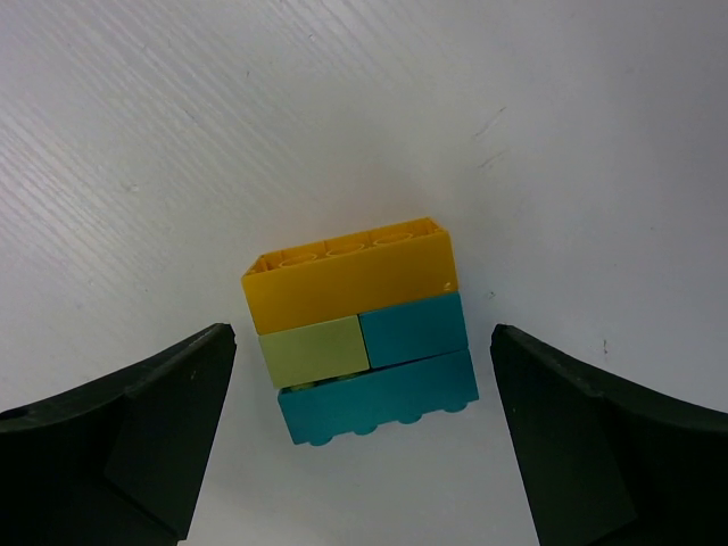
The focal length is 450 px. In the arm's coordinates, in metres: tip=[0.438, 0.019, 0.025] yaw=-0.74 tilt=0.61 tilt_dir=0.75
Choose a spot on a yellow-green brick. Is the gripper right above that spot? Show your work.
Yellow-green brick: pixel (320, 352)
Going straight down, the gripper lands at: (360, 333)
Offset right in the image ≈ -0.014 m
Offset up in the image ≈ -0.002 m
Image right, in the arm's axes = (cos(yaw), sin(yaw)) = (cos(-0.74), sin(-0.74)) = (0.738, -0.674)
Image up, in the arm's axes = (-sin(yaw), cos(yaw)) = (0.674, 0.738)
Move = offset right × image right + offset up × image up = -0.014 × (0.738, -0.674) + (-0.002) × (0.674, 0.738) = (-0.012, 0.008) m
Target = tip + move = (0.438, 0.019) + (-0.012, 0.008) = (0.426, 0.027) m
Length of the move = √((-0.012)² + 0.008²) = 0.014 m
Lined up (within 0.02 m)? 0.014 < 0.02, so yes
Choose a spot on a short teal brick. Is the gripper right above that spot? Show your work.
Short teal brick: pixel (423, 329)
Going straight down, the gripper lands at: (360, 333)
Offset right in the image ≈ 0.019 m
Offset up in the image ≈ 0.006 m
Image right, in the arm's axes = (cos(yaw), sin(yaw)) = (cos(-0.74), sin(-0.74)) = (0.738, -0.674)
Image up, in the arm's axes = (-sin(yaw), cos(yaw)) = (0.674, 0.738)
Move = offset right × image right + offset up × image up = 0.019 × (0.738, -0.674) + 0.006 × (0.674, 0.738) = (0.018, -0.008) m
Target = tip + move = (0.438, 0.019) + (0.018, -0.008) = (0.456, 0.011) m
Length of the move = √(0.018² + (-0.008)²) = 0.01970 m
Lined up (within 0.02 m)? 0.01970 < 0.02, so yes
